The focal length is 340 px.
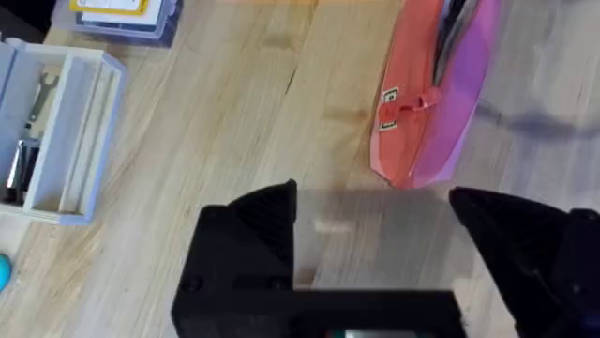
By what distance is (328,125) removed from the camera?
0.352m

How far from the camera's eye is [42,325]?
356 mm

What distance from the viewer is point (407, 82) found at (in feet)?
0.898

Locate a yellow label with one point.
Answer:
[123,11]

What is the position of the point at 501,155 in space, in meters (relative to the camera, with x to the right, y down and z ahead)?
(0.193, -0.016, 0.324)

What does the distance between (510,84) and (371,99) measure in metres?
0.134

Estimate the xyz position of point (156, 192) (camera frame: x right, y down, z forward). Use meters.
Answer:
(-0.151, 0.021, 0.366)

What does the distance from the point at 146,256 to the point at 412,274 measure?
0.265 metres

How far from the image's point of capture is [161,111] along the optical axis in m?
0.382

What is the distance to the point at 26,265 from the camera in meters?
0.372

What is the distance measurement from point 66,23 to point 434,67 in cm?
39.1

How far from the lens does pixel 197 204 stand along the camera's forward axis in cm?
35.6

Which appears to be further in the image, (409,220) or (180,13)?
(180,13)

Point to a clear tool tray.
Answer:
(47,141)

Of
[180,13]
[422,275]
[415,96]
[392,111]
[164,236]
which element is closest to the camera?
[415,96]

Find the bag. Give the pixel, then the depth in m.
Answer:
(441, 103), 0.249 m

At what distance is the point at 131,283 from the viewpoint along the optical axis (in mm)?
351

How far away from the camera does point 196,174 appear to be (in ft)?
1.190

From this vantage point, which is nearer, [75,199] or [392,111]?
[392,111]

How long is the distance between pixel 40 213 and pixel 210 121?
0.186 m
